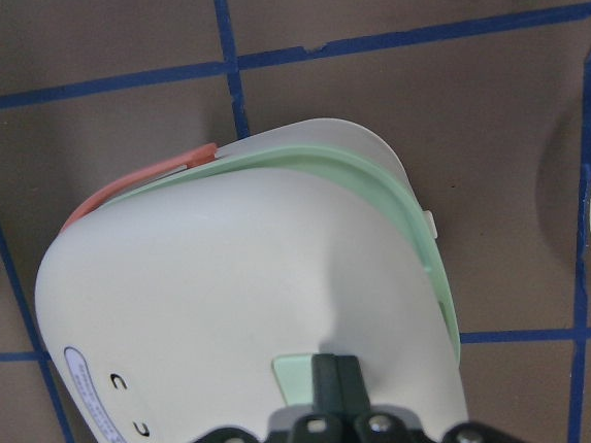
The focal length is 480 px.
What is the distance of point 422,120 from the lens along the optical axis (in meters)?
0.335

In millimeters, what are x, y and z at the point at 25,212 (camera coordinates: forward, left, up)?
(420, 236, 8)

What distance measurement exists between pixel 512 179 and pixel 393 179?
178 mm

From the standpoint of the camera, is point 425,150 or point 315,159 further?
point 425,150

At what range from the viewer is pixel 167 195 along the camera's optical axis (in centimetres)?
19.1

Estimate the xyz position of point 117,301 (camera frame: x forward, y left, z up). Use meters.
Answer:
(0.198, 0.073, -0.033)

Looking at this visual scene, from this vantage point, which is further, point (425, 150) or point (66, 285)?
point (425, 150)

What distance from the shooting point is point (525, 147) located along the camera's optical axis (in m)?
0.330

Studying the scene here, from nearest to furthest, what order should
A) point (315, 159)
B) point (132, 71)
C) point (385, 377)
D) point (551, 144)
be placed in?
point (385, 377) < point (315, 159) < point (551, 144) < point (132, 71)

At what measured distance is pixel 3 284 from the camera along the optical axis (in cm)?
45.2

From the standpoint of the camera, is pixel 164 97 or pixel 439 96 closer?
pixel 439 96

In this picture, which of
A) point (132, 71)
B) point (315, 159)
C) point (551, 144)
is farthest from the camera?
point (132, 71)

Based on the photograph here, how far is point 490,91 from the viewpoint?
321mm

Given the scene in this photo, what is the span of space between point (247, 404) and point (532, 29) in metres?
0.287

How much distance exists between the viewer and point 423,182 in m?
0.350

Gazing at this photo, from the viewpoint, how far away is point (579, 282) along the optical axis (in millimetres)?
356

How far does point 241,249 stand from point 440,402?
9.5 centimetres

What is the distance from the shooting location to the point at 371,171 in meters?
0.201

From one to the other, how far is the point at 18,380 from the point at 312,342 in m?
0.445

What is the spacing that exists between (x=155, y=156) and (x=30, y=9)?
0.140m

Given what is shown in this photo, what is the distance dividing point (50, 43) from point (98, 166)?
9.9 centimetres

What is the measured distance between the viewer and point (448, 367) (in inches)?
7.34

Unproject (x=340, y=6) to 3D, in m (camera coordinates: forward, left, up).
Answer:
(0.319, -0.031, 0.146)
